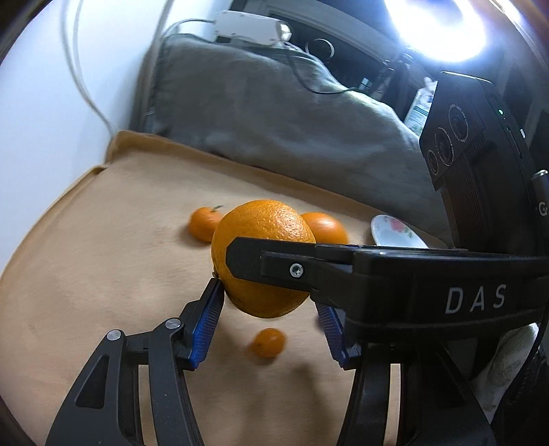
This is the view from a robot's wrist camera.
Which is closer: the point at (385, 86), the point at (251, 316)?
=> the point at (251, 316)
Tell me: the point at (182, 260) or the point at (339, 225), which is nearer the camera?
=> the point at (182, 260)
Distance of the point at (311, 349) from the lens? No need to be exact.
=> 17 cm
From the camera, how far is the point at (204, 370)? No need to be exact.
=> 12 cm
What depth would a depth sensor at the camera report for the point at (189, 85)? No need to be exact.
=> 25 cm
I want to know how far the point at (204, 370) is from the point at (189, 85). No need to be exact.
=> 35 cm
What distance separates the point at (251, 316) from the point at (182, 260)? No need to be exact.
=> 8 cm
